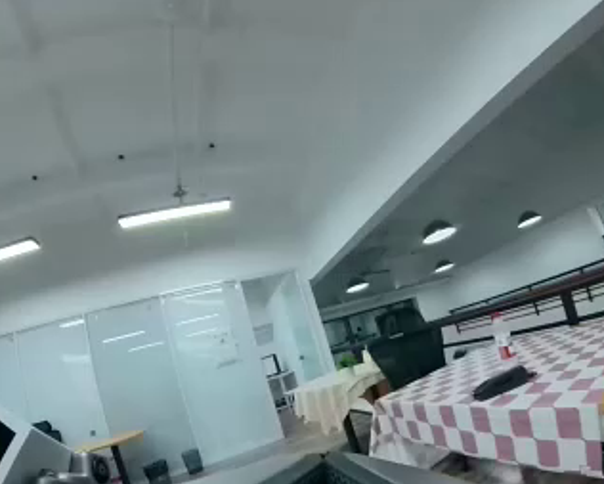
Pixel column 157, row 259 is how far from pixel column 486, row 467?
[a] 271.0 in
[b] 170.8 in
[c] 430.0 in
b
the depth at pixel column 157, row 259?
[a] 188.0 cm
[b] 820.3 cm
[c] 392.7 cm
c
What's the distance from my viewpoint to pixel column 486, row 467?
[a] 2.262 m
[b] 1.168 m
b
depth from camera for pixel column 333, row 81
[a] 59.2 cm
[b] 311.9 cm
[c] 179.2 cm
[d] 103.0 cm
b
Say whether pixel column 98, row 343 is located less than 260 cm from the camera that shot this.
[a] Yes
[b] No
b
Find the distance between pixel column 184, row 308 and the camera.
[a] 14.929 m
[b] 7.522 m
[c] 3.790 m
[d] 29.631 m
c
